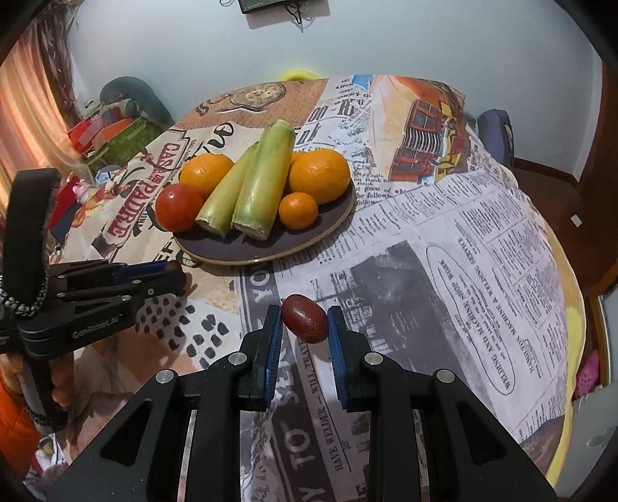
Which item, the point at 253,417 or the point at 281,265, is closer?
the point at 253,417

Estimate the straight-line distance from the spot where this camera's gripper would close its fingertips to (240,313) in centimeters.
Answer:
6.4

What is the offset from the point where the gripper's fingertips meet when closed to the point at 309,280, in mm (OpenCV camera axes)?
(4, -18, 53)

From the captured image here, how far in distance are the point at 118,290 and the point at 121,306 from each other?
0.072 feet

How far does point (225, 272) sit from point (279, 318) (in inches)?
4.32

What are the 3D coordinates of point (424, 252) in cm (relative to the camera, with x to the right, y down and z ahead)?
(9.9, -0.3, 17.6)

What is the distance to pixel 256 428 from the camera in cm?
12.1

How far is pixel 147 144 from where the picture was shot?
1.203 m

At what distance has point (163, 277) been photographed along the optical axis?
162 millimetres

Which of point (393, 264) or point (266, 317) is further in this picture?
point (393, 264)

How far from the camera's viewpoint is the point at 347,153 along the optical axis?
286mm

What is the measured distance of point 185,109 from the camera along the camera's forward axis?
1204 mm

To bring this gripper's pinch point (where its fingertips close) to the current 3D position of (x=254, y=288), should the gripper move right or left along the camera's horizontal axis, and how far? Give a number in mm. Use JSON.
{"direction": "left", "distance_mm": 38}

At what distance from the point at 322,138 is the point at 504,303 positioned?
1.021ft

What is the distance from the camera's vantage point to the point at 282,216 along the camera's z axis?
0.200m

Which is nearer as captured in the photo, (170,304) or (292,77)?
(170,304)

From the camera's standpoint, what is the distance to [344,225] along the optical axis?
209mm

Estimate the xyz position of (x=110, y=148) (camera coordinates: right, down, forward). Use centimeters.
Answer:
(-112.7, -63.2, 95.9)

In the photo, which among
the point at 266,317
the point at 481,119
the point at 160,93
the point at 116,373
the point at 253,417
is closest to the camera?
the point at 266,317

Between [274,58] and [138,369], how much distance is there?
136.6cm

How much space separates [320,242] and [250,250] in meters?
0.060

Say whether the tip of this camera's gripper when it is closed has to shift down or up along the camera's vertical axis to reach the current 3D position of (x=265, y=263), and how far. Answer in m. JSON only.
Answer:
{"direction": "up", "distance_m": 0.030}

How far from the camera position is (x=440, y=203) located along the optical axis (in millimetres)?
203

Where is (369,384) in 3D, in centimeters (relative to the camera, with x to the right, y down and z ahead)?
(2.3, 4.3, 7.0)

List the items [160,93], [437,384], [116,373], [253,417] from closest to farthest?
[437,384]
[253,417]
[116,373]
[160,93]

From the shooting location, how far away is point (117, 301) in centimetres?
11.0

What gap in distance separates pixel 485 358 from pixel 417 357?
53 mm
